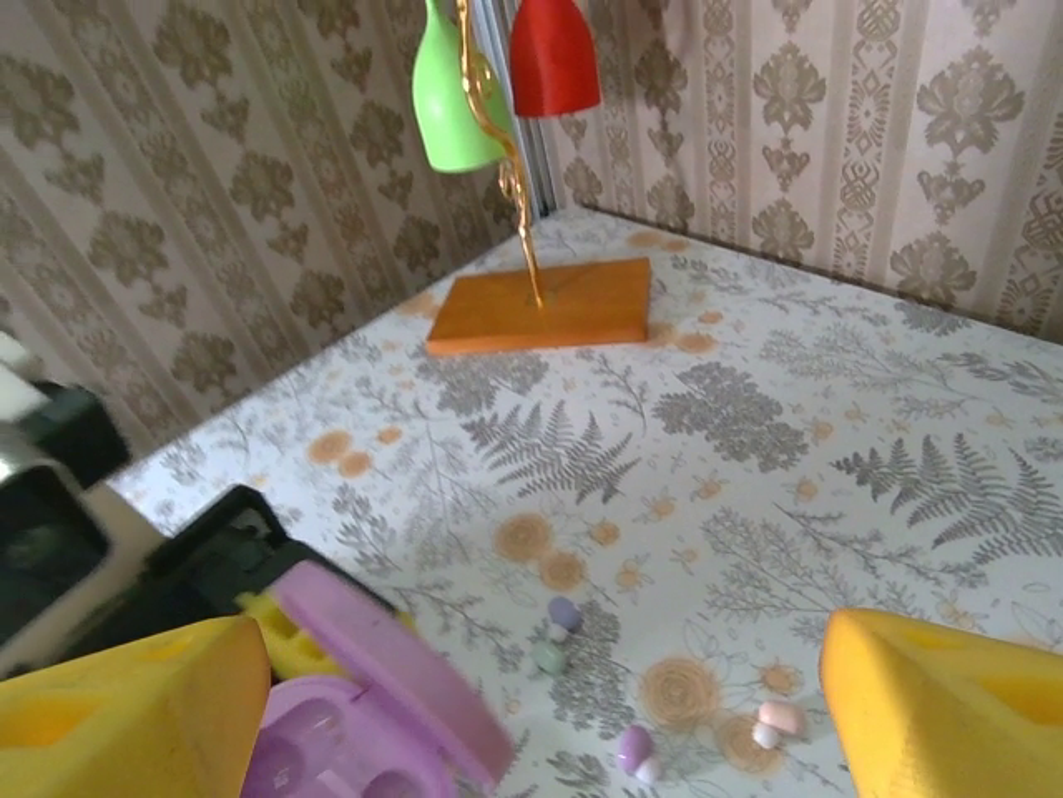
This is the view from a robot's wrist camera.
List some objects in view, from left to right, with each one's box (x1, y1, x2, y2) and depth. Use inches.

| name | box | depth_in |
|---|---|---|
| purple plastic container | [241, 562, 515, 798] | 5.3 |
| purple mushroom toy | [616, 725, 661, 786] | 12.6 |

